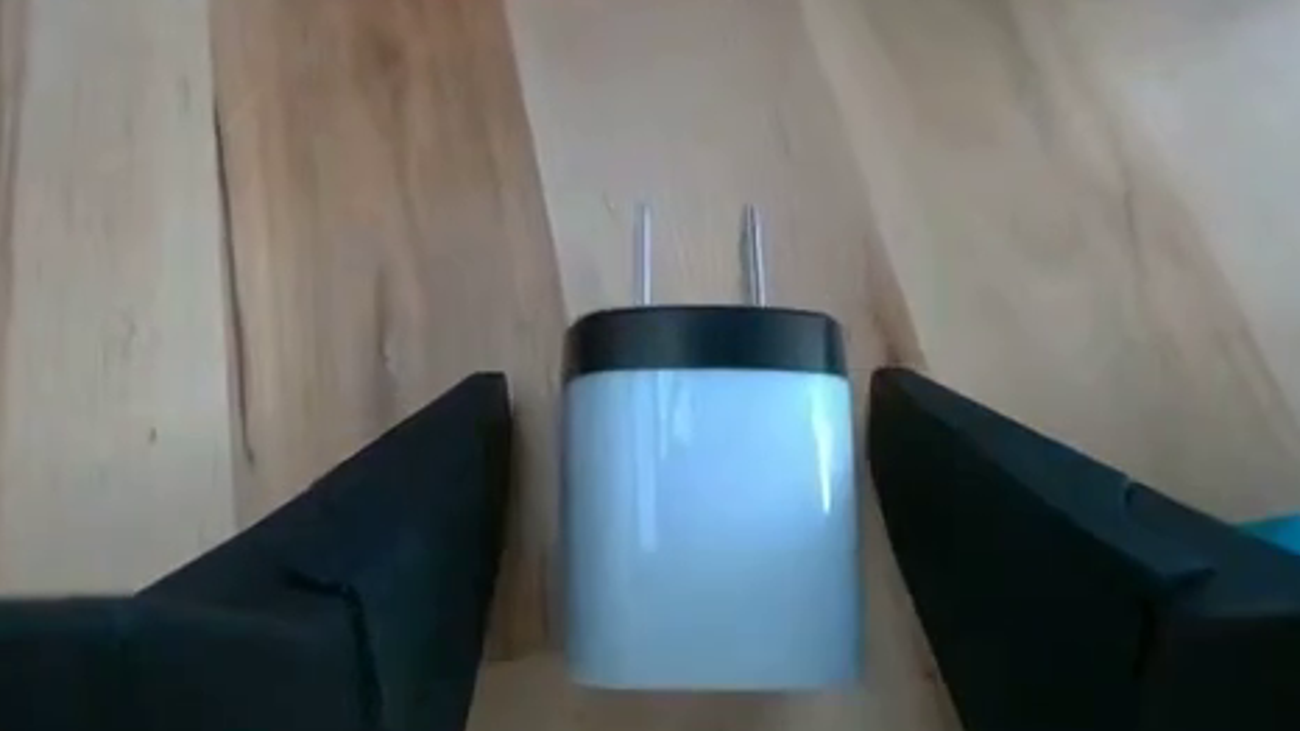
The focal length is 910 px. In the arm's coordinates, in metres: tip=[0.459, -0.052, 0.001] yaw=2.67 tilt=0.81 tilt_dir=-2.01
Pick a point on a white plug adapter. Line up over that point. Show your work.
White plug adapter: pixel (712, 514)
Spot straight below the gripper: (707, 404)
Offset right in the picture ≈ -0.002 m
Offset up in the picture ≈ -0.017 m
Picture right, in the arm's axes = (cos(yaw), sin(yaw)) = (cos(2.67), sin(2.67)) = (-0.891, 0.454)
Picture up, in the arm's axes = (-sin(yaw), cos(yaw)) = (-0.454, -0.891)
Move = offset right × picture right + offset up × picture up = -0.002 × (-0.891, 0.454) + (-0.017) × (-0.454, -0.891) = (0.010, 0.014) m
Goal = tip + move = (0.459, -0.052) + (0.010, 0.014) = (0.469, -0.038) m
Length of the move = √(0.010² + 0.014²) = 0.017 m
Already lined up (within 0.02 m)? 0.017 < 0.02, so yes
